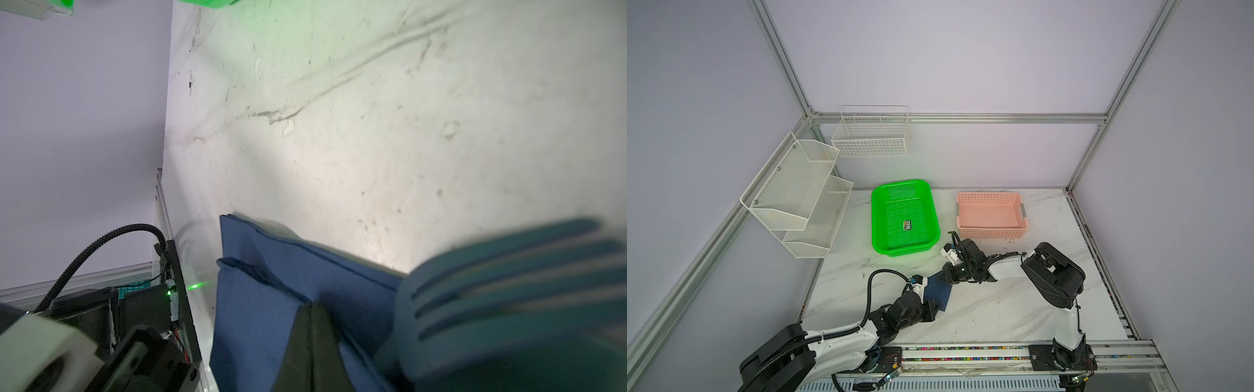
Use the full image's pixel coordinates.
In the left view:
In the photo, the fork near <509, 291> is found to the right of the gripper.
